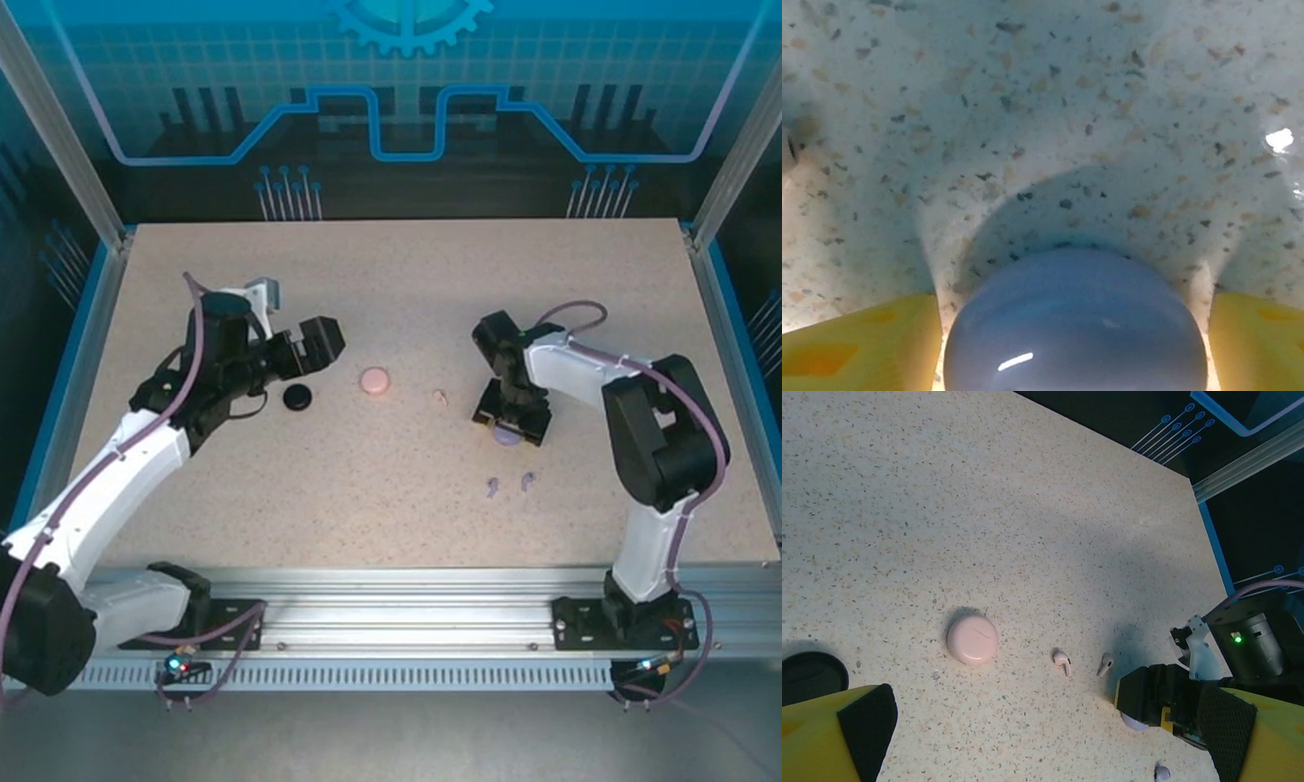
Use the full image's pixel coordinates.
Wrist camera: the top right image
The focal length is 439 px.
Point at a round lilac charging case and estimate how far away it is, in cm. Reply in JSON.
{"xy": [1075, 338], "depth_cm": 6.9}
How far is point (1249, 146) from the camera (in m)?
0.077
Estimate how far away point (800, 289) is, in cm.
9.0
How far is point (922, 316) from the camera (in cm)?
8.3
